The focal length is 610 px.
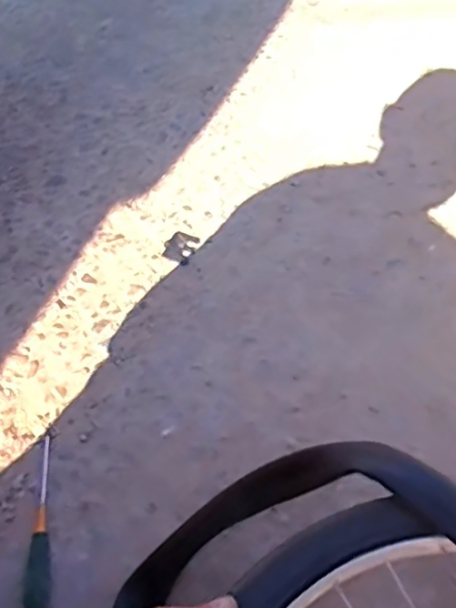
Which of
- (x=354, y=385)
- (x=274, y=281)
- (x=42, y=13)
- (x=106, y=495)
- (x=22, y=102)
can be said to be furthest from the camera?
(x=42, y=13)

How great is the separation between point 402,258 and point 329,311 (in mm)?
161

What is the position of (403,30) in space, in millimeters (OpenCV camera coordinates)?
(393, -612, 1348)

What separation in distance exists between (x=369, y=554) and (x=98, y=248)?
607 mm

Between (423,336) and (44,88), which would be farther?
(44,88)

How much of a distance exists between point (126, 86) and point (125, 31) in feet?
0.704

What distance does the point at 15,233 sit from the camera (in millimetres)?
984

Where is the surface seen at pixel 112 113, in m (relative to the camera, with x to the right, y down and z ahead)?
(-0.230, -0.380, 1.177)

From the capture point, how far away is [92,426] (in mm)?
783

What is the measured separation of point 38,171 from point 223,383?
0.539m

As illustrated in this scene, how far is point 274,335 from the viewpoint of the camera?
86.8cm

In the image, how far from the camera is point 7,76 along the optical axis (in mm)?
1256

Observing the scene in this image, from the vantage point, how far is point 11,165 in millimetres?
1084

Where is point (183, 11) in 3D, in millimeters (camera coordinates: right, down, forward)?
(-107, -716, 1433)

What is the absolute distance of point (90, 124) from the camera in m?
1.155

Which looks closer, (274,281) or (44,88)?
(274,281)

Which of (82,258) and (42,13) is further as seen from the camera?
(42,13)

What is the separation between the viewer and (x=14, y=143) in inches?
43.93

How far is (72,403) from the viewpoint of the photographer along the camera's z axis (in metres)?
0.804

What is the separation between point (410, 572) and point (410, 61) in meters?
1.004

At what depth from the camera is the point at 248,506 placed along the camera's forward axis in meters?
0.639

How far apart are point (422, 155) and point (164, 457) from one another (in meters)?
0.701

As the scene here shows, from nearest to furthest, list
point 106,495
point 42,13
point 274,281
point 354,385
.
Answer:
point 106,495 → point 354,385 → point 274,281 → point 42,13
